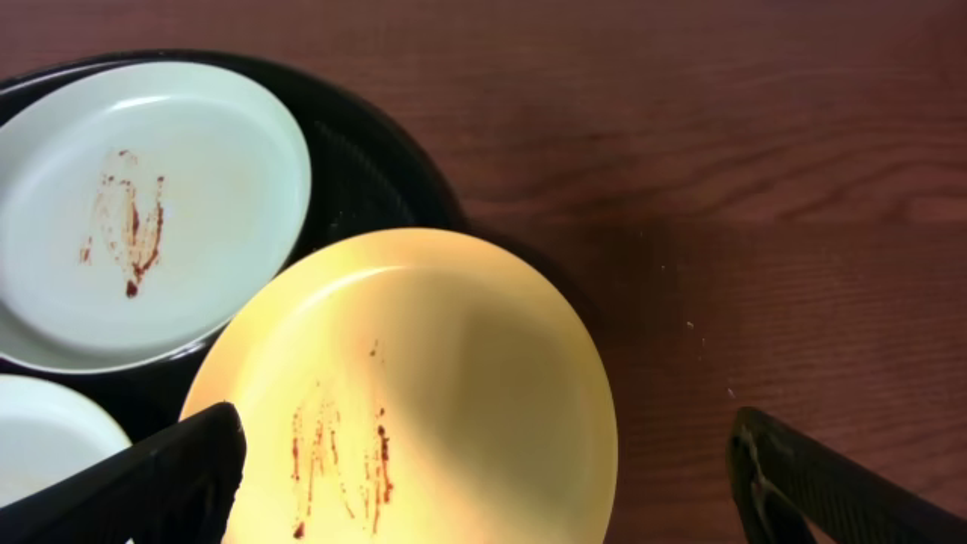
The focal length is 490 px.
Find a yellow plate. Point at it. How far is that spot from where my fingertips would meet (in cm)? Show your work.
Where the fingertips would meet: pixel (478, 450), depth ≈ 9.5 cm
Yellow plate: pixel (404, 367), depth ≈ 22.6 cm
Forward = object depth − fingertip depth = 22.6 − 9.5 = 13.1 cm
Right of the fingertips ≈ -3.4 cm
Down from the fingertips ≈ 1.0 cm
Distance = √(forward² + right² + down²) = √(13.1² + (-3.4)² + 1.0²) = 13.6 cm
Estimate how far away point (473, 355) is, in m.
0.225
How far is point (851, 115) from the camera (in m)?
0.329
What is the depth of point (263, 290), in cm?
22.9
